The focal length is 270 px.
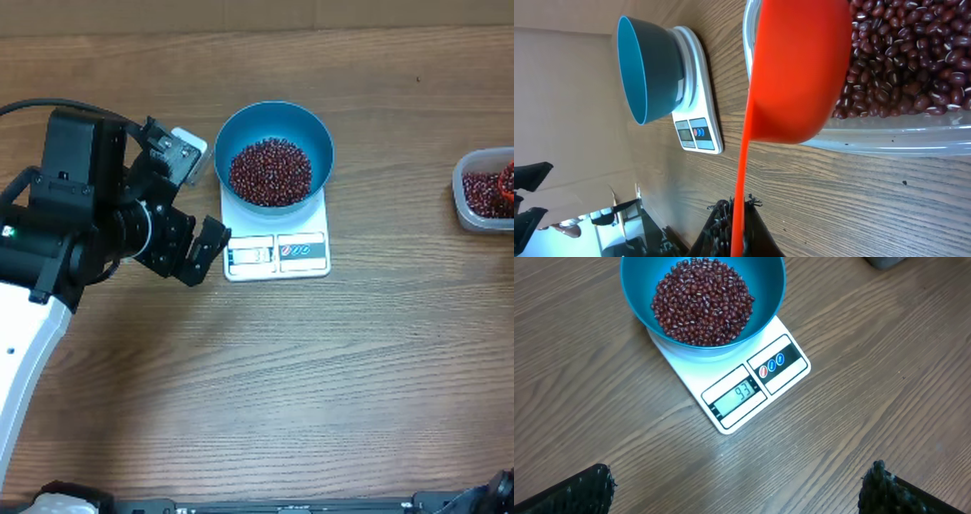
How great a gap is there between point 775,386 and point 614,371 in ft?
0.673

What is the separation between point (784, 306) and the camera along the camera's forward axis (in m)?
0.384

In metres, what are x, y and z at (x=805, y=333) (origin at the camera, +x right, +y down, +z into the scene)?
(0.089, -0.074, 0.380)

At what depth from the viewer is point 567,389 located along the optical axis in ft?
1.050

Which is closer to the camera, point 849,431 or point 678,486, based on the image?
point 678,486

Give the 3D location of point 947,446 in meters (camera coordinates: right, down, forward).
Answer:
(0.294, 0.087, 0.376)

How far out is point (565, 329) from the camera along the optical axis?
33.4 cm

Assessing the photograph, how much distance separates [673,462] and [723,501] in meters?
0.078

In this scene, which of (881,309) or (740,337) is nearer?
(740,337)

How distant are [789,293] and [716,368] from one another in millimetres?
166

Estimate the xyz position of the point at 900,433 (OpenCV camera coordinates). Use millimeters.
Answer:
(223, 68, 370)

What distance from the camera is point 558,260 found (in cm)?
35.1

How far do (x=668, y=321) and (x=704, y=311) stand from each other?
44 mm

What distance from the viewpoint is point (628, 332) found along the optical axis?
13.56 inches

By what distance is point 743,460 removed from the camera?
33.3 centimetres

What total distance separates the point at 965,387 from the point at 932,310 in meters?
0.129

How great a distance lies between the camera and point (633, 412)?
1.067ft

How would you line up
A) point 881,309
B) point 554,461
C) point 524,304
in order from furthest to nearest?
point 881,309, point 524,304, point 554,461

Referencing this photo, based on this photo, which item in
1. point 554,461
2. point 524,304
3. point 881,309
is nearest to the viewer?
point 554,461

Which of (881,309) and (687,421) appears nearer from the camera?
(687,421)

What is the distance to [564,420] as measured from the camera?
0.312m

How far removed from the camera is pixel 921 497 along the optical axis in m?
0.069

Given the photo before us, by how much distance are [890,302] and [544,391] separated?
50.1cm
